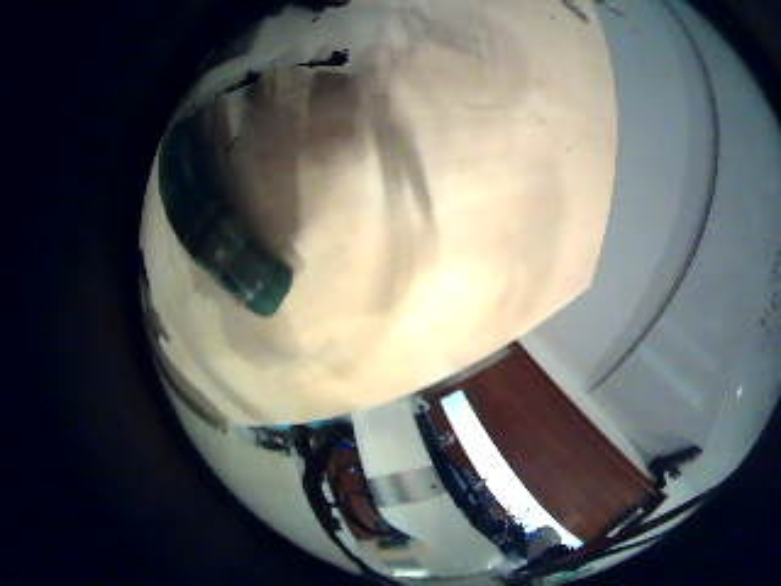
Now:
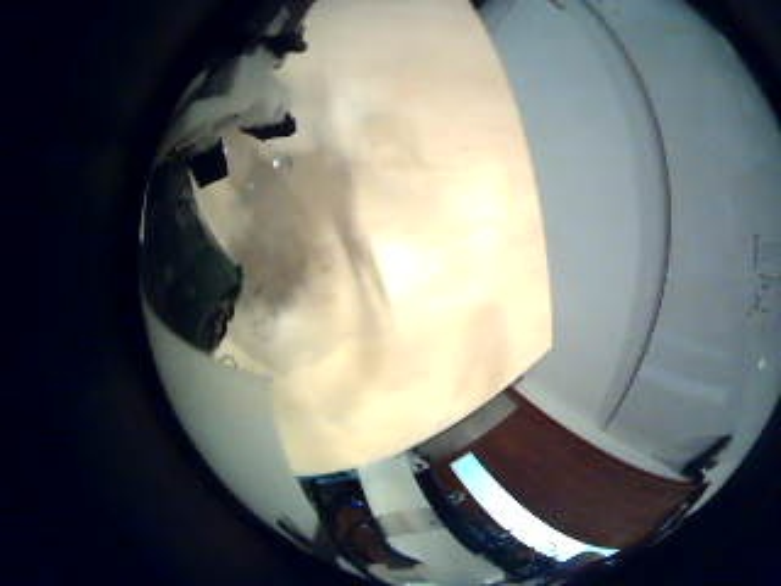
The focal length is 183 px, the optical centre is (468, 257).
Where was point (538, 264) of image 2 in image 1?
[609, 180]
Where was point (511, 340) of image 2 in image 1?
[566, 266]
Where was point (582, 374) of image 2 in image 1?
[584, 332]
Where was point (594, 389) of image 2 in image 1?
[593, 349]
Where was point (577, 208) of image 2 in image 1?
[622, 155]
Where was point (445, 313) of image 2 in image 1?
[512, 199]
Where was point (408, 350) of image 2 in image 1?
[451, 247]
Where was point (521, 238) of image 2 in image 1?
[601, 137]
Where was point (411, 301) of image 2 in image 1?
[471, 162]
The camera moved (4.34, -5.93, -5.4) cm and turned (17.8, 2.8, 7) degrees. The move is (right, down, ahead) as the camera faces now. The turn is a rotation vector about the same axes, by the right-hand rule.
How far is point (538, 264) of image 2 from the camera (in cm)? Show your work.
In image 1: (609, 180)
Lens distortion: too large to triangulate
Depth by eye ≈ 24.7 cm
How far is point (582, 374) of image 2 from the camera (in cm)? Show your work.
In image 1: (584, 332)
Lens distortion: too large to triangulate
Depth by eye ≈ 80.7 cm
